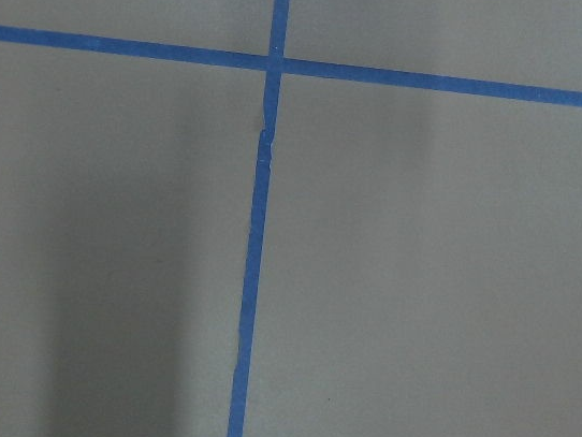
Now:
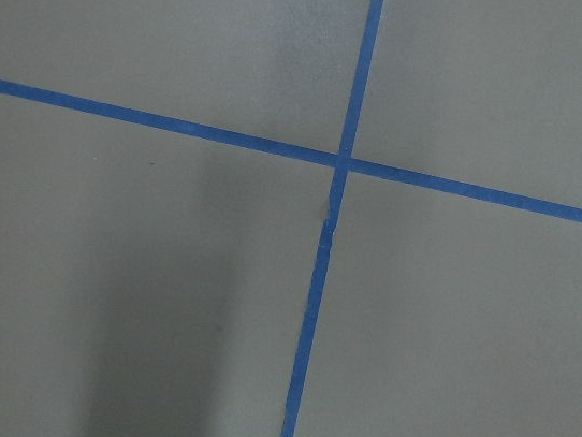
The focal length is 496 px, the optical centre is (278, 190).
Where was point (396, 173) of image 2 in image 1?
[336, 70]
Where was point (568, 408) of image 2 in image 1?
[538, 301]
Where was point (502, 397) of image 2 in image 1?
[467, 298]
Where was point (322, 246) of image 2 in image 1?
[261, 160]
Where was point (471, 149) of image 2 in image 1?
[419, 34]
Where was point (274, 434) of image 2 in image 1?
[230, 360]
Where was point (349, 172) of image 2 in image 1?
[283, 74]
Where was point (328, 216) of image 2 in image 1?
[264, 126]
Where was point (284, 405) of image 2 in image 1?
[237, 330]
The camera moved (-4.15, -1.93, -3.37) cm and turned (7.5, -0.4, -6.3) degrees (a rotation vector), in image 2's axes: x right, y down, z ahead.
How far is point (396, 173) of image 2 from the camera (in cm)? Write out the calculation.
Match in image 1: (336, 70)
Lens distortion: small
With the camera's turn undone = (336, 70) rotated by (-7.5, 0.4, 6.3) degrees = (347, 144)
Shift in x = 347 - 396 = -49 px
Pixels from centre = 347 - 278 = 69 px
Depth = (focal length * move right - pixels from centre * move ahead) / shift = (496 * (-4.15) - 69 * (-3.37)) / (-49) = (-2058.4 - (-232.53)) / (-49) = -1825.87 / (-49) = 37.3 cm
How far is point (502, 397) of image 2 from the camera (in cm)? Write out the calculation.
Match in image 1: (467, 298)
Lens distortion: small
With the camera's turn undone = (467, 298) rotated by (-7.5, 0.4, 6.3) degrees = (462, 390)
Shift in x = 462 - 502 = -40 px
Pixels from centre = 462 - 278 = 184 px
Depth = (focal length * move right - pixels from centre * move ahead) / shift = (496 * (-4.15) - 184 * (-3.37)) / (-40) = (-2058.4 - (-620.08)) / (-40) = -1438.32 / (-40) = 36.0 cm
